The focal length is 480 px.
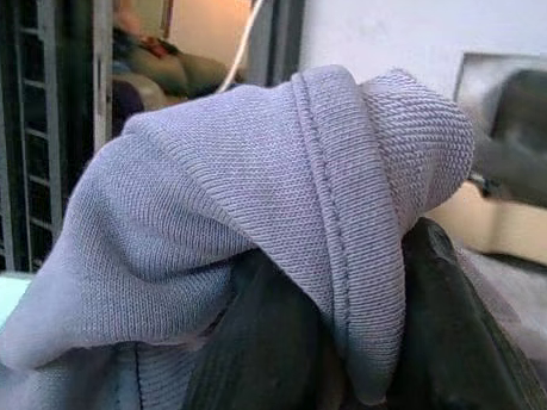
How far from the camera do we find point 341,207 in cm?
6.5

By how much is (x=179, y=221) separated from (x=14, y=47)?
3.689 feet

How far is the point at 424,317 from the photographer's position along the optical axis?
0.06 meters

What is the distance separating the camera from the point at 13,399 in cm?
10.2

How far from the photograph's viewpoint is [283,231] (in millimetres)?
68

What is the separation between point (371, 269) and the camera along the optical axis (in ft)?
0.21

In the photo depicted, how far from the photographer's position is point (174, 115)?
0.265 ft

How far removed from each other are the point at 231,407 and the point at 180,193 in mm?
34

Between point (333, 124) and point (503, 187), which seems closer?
point (333, 124)

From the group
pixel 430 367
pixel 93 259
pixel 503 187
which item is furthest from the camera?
pixel 503 187

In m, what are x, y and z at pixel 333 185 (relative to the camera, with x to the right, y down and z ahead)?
(0.008, -0.003, 0.066)

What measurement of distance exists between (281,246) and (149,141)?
29 mm

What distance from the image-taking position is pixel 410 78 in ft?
0.26

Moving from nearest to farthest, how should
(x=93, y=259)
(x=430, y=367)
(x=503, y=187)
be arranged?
(x=430, y=367) < (x=93, y=259) < (x=503, y=187)

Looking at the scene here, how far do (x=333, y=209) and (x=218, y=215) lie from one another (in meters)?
0.02

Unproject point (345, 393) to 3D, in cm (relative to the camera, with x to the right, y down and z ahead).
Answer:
(1.1, 3.0, 7.4)

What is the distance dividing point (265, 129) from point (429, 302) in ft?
0.11

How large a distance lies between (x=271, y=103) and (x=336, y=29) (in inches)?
34.26

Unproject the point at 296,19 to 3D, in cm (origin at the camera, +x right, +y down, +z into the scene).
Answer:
(4.3, -34.6, 90.0)

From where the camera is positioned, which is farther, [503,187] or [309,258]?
[503,187]

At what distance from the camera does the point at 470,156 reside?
7.6 centimetres

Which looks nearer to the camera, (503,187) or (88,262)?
(88,262)

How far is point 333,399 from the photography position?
0.229 feet
